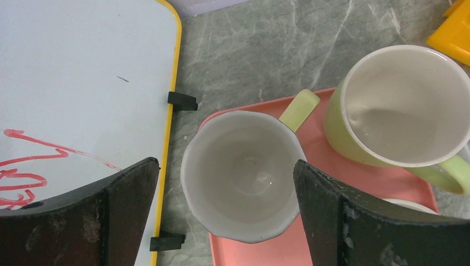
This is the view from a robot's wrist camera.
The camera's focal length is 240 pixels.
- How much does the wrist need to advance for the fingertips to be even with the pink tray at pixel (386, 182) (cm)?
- 3.4 cm
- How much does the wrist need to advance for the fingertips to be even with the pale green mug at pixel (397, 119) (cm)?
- 6.6 cm
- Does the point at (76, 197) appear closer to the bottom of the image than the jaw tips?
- yes
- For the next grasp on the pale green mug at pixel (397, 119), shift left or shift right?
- right
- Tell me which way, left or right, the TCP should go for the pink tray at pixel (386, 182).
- right
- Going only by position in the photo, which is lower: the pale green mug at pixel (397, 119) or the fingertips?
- the fingertips
